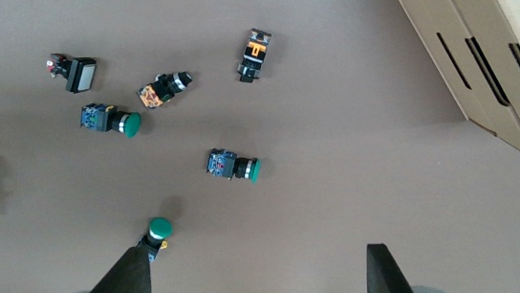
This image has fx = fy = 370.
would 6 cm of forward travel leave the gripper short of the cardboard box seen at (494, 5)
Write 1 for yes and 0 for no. 1
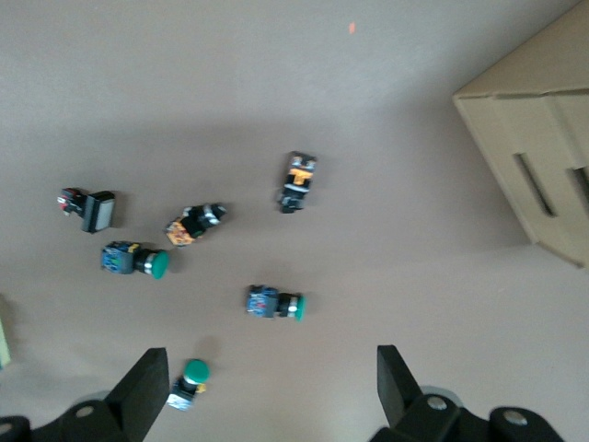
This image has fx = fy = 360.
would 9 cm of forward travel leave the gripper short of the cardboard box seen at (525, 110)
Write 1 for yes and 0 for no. 1
